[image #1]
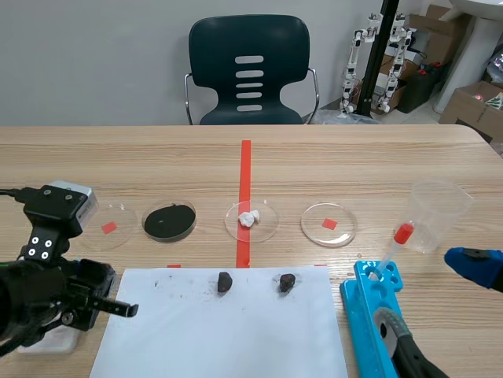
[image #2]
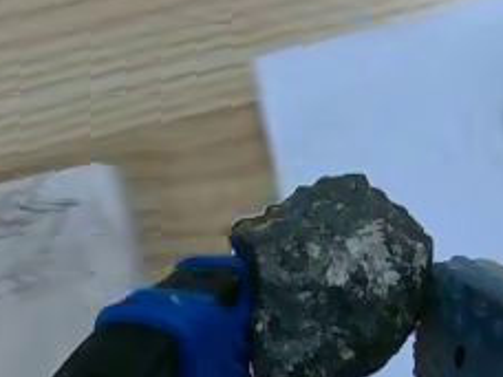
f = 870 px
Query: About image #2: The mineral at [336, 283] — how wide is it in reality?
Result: It measures about 3 cm.
